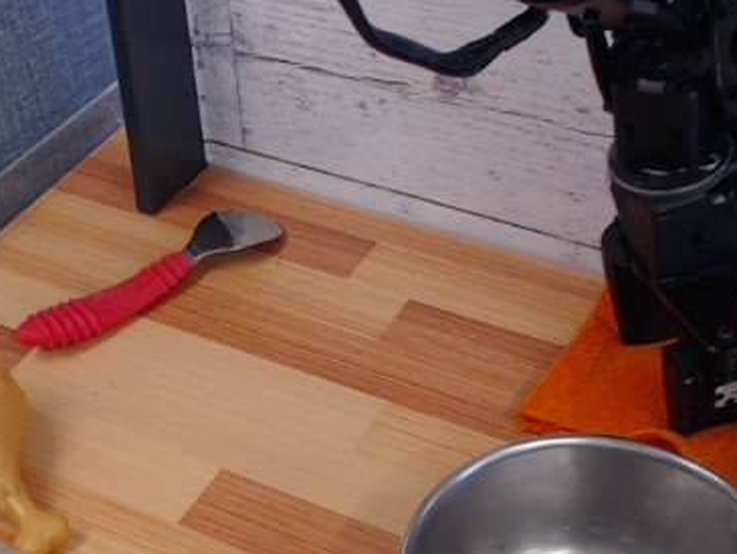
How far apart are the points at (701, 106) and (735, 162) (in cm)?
2.8
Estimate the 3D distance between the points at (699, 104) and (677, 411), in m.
0.114
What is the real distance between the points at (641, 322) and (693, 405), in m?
0.059
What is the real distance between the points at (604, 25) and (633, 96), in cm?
2.6
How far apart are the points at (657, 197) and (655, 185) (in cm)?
0.8
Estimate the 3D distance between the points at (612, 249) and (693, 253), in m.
0.054
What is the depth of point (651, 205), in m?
0.412
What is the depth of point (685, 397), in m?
0.437
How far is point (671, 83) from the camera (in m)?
0.381
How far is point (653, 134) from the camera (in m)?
0.398
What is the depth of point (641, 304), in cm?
49.4
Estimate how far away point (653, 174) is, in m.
0.403
